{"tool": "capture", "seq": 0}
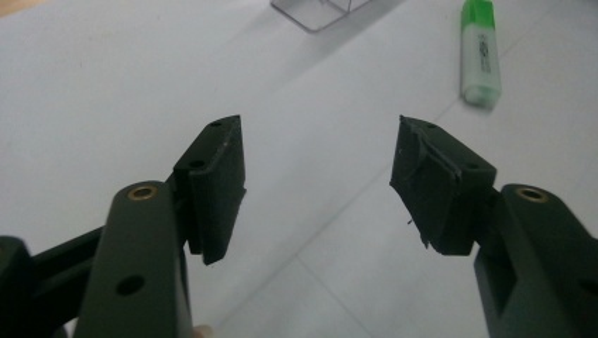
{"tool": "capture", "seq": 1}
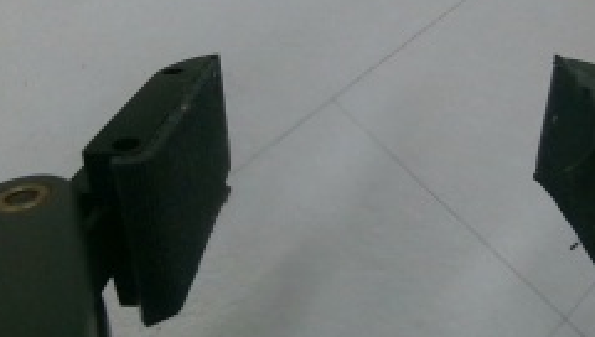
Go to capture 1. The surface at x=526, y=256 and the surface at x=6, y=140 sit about 15.7 centimetres from each other.
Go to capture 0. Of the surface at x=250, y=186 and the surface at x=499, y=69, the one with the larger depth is the surface at x=499, y=69.
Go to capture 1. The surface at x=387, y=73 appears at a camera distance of 17.5 centimetres.
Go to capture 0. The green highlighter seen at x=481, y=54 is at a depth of 22.9 centimetres.
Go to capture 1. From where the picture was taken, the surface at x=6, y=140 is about 17.1 centimetres away.
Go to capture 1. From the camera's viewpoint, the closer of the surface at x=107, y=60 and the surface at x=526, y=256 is the surface at x=526, y=256.
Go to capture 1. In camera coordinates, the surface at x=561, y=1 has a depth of 18.5 centimetres.
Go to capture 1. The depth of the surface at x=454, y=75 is 17.4 centimetres.
